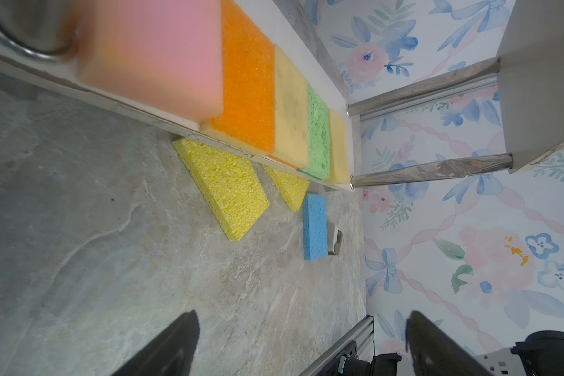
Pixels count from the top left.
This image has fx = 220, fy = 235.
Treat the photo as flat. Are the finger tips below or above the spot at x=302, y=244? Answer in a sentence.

The finger tips appear below the spot at x=302, y=244 in the photo.

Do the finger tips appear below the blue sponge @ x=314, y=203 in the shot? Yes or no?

Yes.

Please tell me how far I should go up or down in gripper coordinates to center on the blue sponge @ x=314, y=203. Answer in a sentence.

You'd move 4.8 inches down.

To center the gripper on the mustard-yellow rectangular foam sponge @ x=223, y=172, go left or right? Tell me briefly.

Left for the mustard-yellow rectangular foam sponge @ x=223, y=172.

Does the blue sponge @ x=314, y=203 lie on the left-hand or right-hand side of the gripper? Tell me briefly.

right

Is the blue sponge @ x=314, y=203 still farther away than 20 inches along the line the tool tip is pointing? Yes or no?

no

